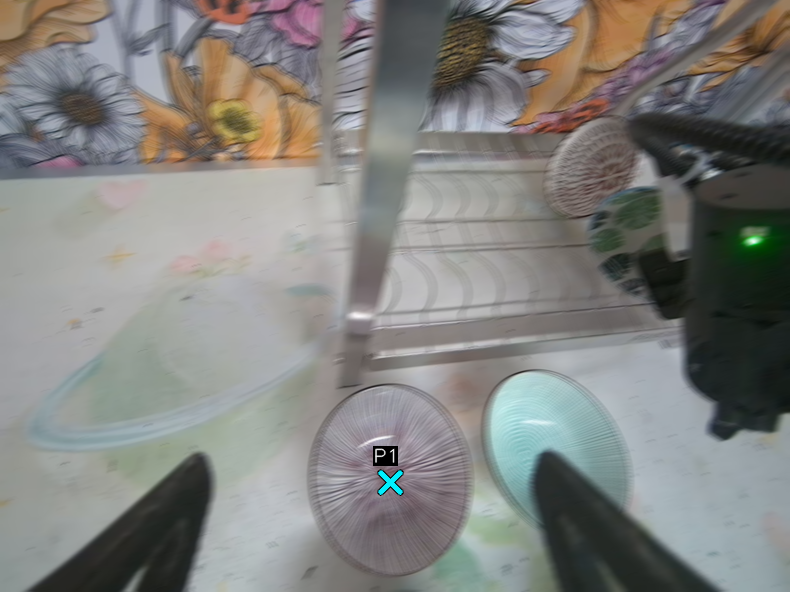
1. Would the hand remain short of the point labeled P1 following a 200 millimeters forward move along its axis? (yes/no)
no
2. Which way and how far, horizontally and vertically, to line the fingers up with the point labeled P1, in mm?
right 15, then down 173
